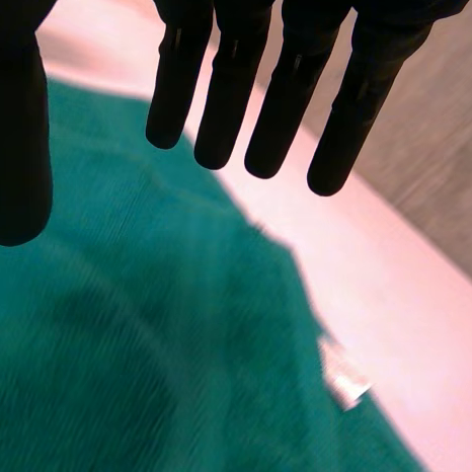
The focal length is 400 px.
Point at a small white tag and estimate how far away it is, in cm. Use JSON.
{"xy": [345, 376], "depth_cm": 26.8}
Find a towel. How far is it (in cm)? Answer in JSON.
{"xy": [112, 340], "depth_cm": 20.9}
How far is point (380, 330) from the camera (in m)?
0.35
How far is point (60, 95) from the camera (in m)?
0.37
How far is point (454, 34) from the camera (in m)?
0.52
